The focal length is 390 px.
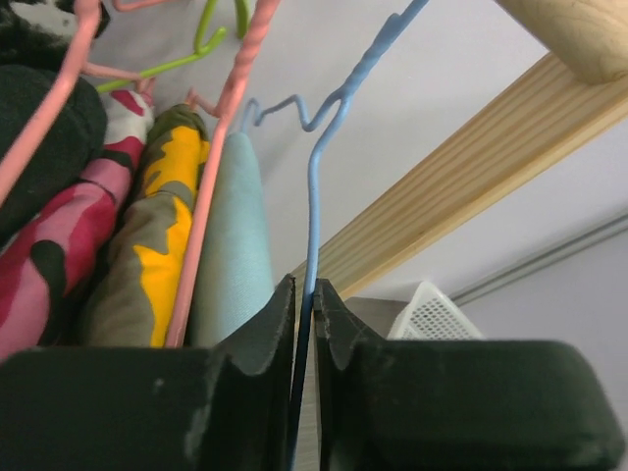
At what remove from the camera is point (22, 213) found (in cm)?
19.0

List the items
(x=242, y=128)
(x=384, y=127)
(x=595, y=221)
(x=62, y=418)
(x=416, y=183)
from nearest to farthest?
(x=62, y=418), (x=416, y=183), (x=242, y=128), (x=384, y=127), (x=595, y=221)

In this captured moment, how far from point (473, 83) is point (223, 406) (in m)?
0.41

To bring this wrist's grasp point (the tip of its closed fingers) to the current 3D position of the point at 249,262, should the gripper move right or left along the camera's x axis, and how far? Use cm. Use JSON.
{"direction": "left", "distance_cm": 4.0}

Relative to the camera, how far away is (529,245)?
2.429ft

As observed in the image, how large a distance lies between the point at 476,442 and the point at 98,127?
8.80 inches

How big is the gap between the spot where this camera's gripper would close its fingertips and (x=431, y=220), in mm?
110

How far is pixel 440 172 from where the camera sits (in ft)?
0.75

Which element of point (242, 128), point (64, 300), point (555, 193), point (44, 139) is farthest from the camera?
point (555, 193)

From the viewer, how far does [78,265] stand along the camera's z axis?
210 millimetres

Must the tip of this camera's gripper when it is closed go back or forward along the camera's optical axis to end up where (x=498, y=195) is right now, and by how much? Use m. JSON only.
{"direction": "forward", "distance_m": 0.054}

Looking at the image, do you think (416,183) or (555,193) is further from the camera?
(555,193)

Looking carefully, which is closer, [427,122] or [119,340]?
[119,340]

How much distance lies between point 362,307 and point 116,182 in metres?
0.64

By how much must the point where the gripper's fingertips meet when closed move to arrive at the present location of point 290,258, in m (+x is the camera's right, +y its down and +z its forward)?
(-0.036, 0.016, 0.477)

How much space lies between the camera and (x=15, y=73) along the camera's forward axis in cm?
17.0

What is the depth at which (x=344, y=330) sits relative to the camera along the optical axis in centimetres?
9.3

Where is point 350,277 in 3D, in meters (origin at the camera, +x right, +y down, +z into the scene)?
(0.026, 0.029, 0.279)

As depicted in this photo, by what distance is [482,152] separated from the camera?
20.6cm

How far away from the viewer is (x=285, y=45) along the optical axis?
313mm

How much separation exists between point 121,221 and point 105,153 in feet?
0.14

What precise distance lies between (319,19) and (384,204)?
0.16m

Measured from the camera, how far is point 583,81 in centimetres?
16.8

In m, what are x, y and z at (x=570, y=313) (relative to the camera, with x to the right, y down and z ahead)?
(0.490, 0.146, 0.731)

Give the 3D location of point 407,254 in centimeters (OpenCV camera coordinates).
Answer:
(5.9, 1.1, 24.7)

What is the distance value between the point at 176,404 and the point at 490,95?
0.44m

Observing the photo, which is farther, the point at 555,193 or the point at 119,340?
the point at 555,193
